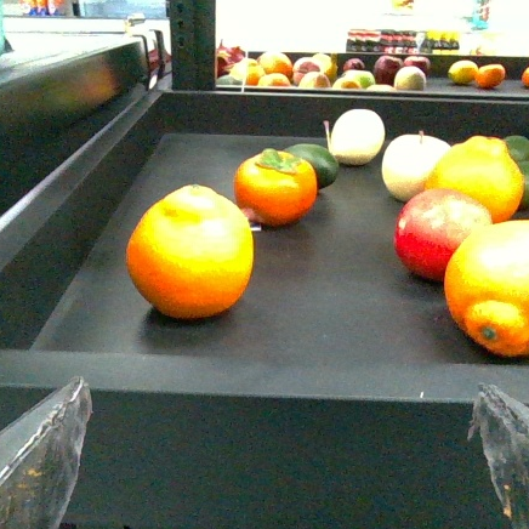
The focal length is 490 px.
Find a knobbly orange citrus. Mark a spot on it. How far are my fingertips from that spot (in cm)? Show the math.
Where the fingertips would meet: pixel (280, 398), depth ≈ 10.2 cm
Knobbly orange citrus: pixel (188, 251), depth ≈ 31.3 cm
Ahead = object depth - fingertip depth = 31.3 - 10.2 = 21.1 cm
Right of the fingertips ≈ -4.1 cm
Down from the fingertips ≈ -5.0 cm
Distance = √(ahead² + right² + down²) = √(21.1² + (-4.1)² + (-5.0)²) = 22.1 cm
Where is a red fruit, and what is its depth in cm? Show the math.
Position in the image: (439, 217)
Edges: (404, 264), (464, 194)
Size in the image = √((464 - 404)² + (264 - 194)²) = 92 px
Real size ≈ 7.3 cm
Distance = focal length · real size / size in the image = 490 · 7.3 / 92 = 38.9 cm
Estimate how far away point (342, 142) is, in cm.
67.9
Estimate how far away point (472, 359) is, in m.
0.303
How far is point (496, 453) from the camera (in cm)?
9.3
